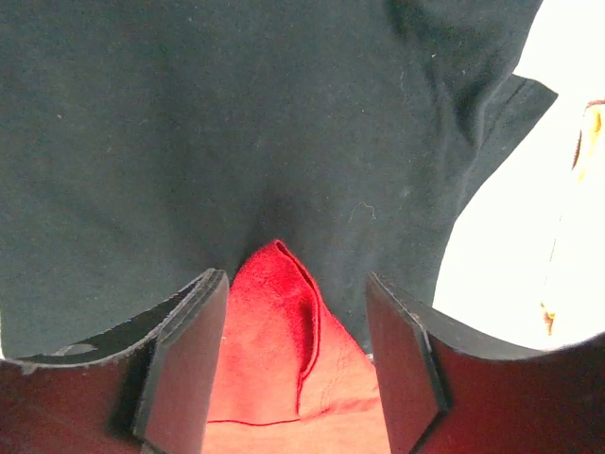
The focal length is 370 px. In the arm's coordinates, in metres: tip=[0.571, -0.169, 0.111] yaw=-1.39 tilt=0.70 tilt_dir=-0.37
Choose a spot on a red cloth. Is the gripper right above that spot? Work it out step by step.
Red cloth: pixel (295, 392)
Where the gripper would land: (274, 255)
Error right in the image ≈ 0.012 m
Error up in the image ≈ -0.084 m
Image right, in the arm's axes = (cos(yaw), sin(yaw)) = (cos(-1.39), sin(-1.39)) = (0.180, -0.984)
Image up, in the arm's axes = (-sin(yaw), cos(yaw)) = (0.984, 0.180)
Move = error right × image right + error up × image up = 0.012 × (0.180, -0.984) + (-0.084) × (0.984, 0.180) = (-0.080, -0.027) m
Goal = tip + move = (0.571, -0.169) + (-0.080, -0.027) = (0.491, -0.196) m
Length of the move = √((-0.080)² + (-0.027)²) = 0.084 m
Lined up (within 0.02 m)? 0.084 ≥ 0.02, so no
